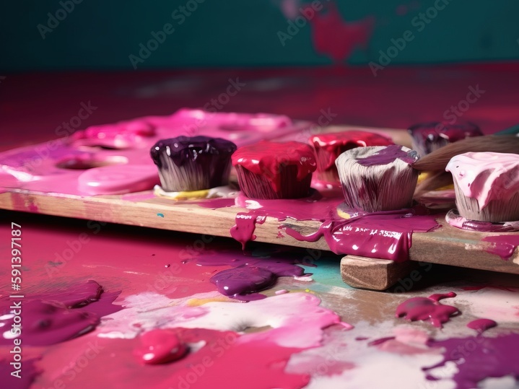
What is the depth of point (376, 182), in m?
0.685
